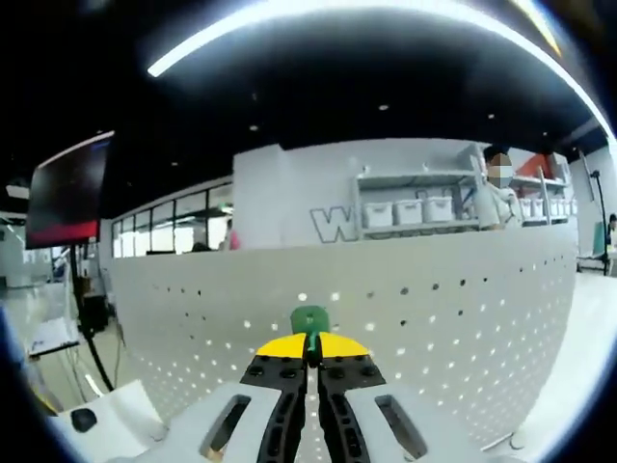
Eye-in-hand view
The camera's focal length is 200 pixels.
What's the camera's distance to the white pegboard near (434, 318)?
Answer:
Roughly 0.131 m.
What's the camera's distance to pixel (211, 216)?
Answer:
Roughly 3.595 m.
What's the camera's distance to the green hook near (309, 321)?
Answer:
Roughly 0.122 m.
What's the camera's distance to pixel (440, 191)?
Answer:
Roughly 2.324 m.
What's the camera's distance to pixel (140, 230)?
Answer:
Roughly 3.916 m.
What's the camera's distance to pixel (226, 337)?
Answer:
Roughly 0.164 m.
